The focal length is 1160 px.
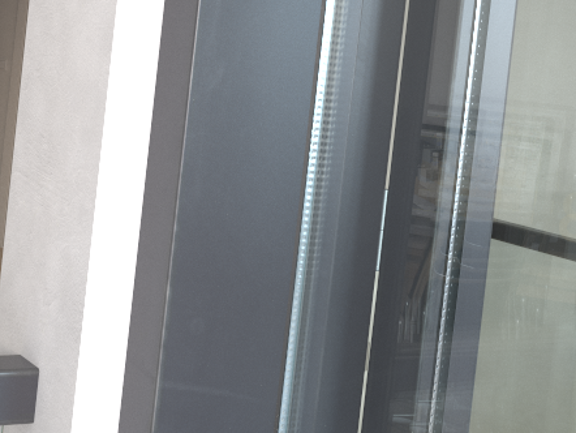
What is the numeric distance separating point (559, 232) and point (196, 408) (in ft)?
1.19

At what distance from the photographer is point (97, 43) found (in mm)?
968

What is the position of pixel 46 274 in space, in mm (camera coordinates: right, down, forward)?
(-217, 52, 1038)

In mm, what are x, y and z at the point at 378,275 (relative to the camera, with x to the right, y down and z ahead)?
(71, 46, 917)

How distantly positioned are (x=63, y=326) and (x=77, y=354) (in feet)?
0.12

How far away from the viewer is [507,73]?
2.64 feet

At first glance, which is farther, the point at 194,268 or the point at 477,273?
the point at 194,268

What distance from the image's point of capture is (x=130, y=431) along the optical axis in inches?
38.8

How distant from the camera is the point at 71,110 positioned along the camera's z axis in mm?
1007

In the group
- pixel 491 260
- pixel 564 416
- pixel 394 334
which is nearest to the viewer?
pixel 564 416

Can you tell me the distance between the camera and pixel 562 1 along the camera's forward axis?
76cm

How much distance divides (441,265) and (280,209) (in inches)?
7.2

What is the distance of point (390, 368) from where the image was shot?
90 centimetres

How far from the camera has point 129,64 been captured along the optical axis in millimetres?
954

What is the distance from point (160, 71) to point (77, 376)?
26 centimetres

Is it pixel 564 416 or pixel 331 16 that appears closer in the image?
pixel 564 416

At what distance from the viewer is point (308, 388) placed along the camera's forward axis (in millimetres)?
991

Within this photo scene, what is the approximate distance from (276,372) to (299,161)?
0.18m

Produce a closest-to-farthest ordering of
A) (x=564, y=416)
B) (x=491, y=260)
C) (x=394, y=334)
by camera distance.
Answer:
(x=564, y=416) < (x=491, y=260) < (x=394, y=334)

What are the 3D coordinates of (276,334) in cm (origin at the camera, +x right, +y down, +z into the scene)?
(-1, 10, 101)

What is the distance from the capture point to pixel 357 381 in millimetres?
935

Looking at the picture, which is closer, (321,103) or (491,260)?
(491,260)

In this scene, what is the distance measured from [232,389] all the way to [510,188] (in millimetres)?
321
